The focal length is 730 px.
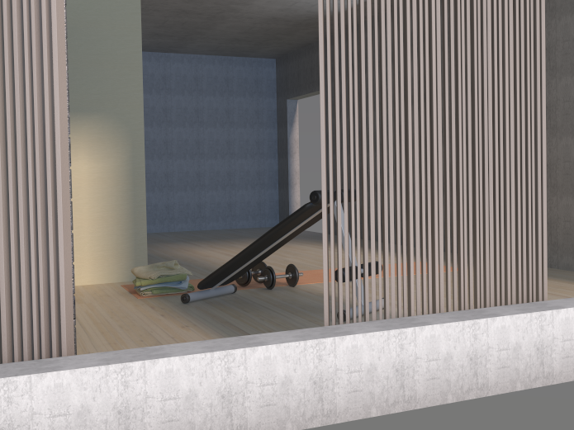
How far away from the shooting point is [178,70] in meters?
11.5

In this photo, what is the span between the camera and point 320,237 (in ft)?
32.5

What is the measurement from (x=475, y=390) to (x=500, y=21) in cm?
155

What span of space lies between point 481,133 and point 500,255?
54cm

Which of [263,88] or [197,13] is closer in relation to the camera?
[197,13]

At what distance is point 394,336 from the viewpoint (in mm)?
2696

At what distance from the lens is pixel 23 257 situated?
2.41 m

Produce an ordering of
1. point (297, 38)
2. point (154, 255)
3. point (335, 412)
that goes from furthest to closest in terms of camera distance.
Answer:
point (297, 38) > point (154, 255) > point (335, 412)

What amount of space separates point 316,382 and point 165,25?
753 cm

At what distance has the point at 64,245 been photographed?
8.05 feet

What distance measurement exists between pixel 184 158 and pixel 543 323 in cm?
909

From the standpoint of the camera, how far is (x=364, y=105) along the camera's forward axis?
2.84m

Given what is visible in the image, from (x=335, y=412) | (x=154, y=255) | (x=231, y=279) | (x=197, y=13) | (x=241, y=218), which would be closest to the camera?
(x=335, y=412)

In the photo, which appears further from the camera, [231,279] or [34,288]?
[231,279]

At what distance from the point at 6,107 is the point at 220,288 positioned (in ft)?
9.70

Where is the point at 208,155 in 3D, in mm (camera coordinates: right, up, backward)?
(-1237, 943, -11686)

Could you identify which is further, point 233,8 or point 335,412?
point 233,8

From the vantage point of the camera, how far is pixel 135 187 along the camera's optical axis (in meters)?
6.05

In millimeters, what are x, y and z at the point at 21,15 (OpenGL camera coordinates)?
(-850, 641, -2395)

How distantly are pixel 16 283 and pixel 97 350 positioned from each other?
1.33m

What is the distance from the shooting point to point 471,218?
3052 mm

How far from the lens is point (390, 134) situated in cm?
289

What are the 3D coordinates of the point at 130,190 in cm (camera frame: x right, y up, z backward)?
(-126, 20, -604)
